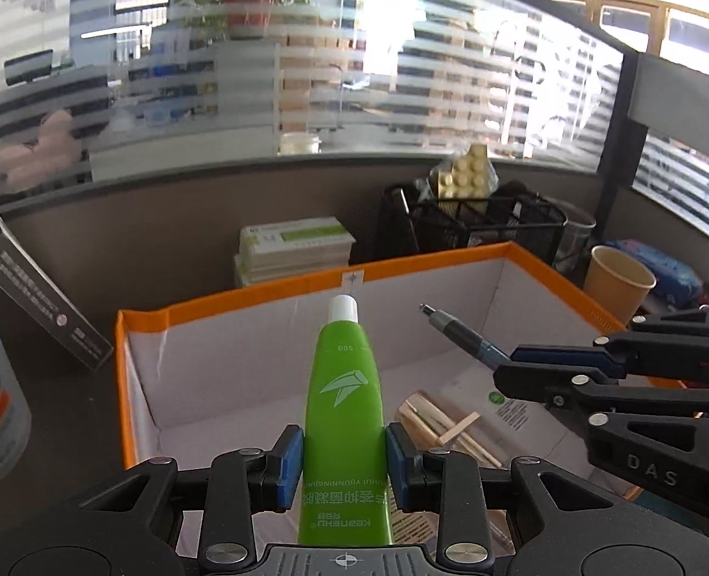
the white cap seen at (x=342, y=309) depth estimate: 7.9 inches.
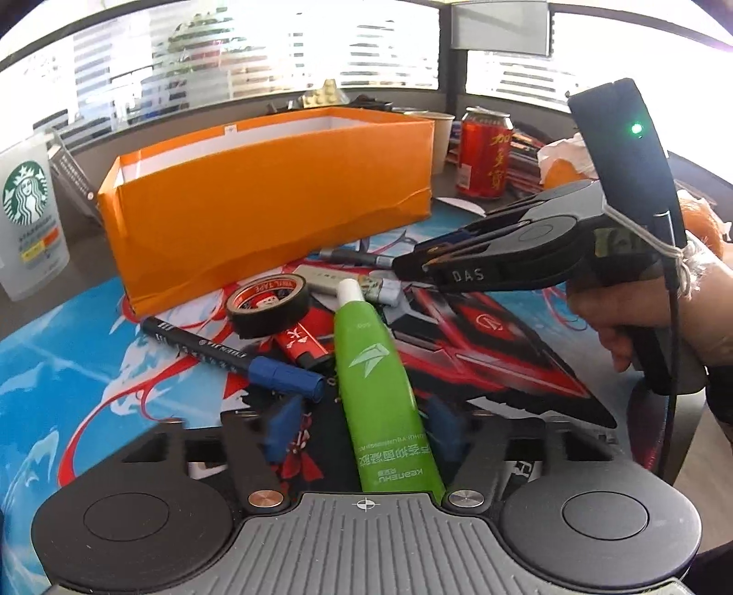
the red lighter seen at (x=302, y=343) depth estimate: 7.4 inches.
